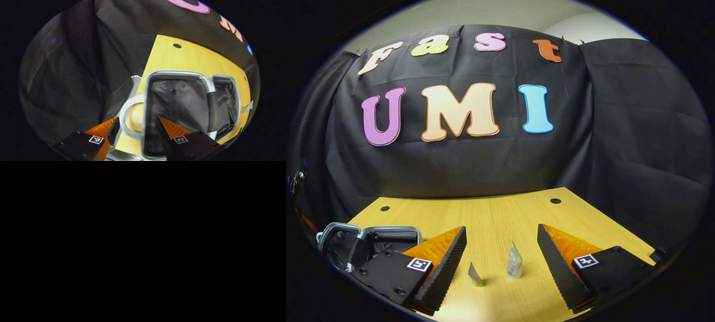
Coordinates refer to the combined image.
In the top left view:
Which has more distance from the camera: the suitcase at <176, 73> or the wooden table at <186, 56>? The wooden table
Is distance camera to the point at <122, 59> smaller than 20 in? No
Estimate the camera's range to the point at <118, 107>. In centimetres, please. 79.1 cm
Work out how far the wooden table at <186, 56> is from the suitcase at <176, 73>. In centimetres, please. 23.9 cm
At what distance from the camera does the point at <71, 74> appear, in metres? 0.271 m
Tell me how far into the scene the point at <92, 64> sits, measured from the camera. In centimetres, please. 42.0 cm
